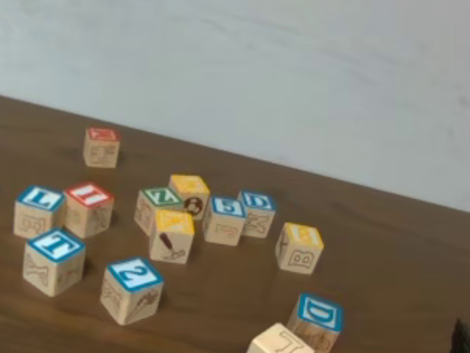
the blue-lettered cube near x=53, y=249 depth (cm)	33.8
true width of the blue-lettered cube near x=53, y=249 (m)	0.038
